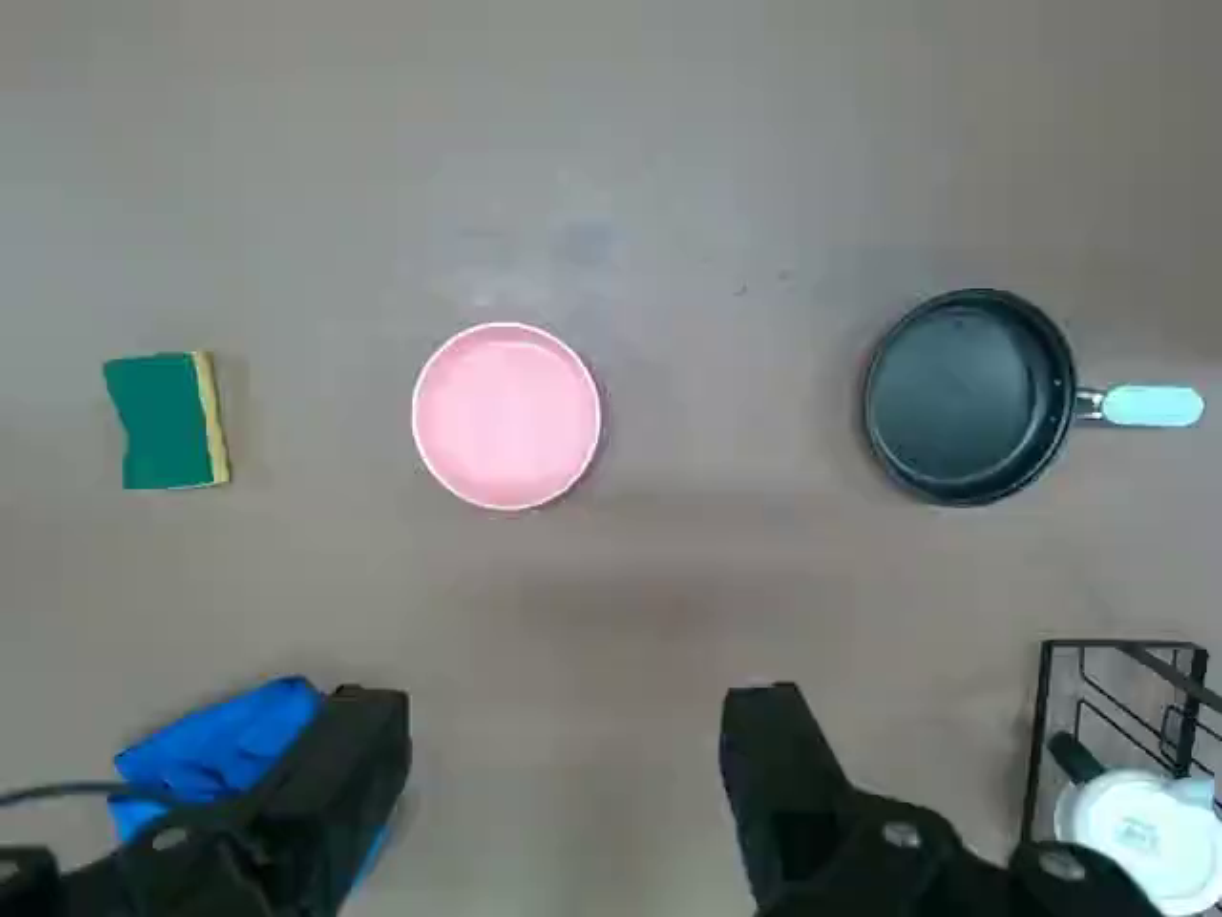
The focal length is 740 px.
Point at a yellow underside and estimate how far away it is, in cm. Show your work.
Position in the image: (168, 423)
Endpoints: (156, 354), (177, 488)
Apparent span = √((177 − 156)² + (488 − 354)²) = 136 px
Physical span ≈ 10.2 cm
Distance = focal length × physical span ÷ apparent span = 740 × 10.2 ÷ 136 = 55.5 cm
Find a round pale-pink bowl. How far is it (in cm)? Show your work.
Position in the image: (506, 419)
Endpoints: (506, 323), (506, 511)
Apparent span = 511 − 323 = 188 px
Physical span ≈ 13.6 cm
Distance = focal length × physical span ÷ apparent span = 740 × 13.6 ÷ 188 = 53.5 cm
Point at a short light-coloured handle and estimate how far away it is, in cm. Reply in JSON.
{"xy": [1154, 405], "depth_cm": 54.1}
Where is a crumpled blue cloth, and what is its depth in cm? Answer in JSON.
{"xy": [220, 747], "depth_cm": 60.3}
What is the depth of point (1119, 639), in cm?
61.1
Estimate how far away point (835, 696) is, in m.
0.618
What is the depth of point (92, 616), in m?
0.605
